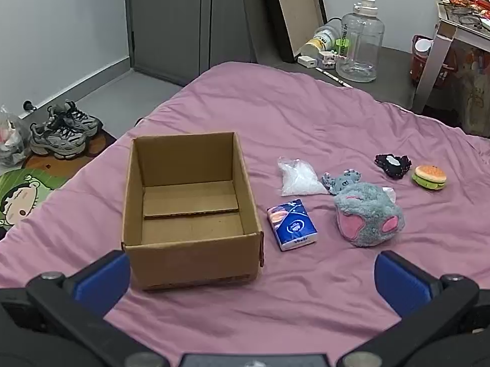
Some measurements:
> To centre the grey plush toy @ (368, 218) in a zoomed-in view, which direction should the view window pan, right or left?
right
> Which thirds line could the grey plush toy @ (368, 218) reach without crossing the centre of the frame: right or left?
right
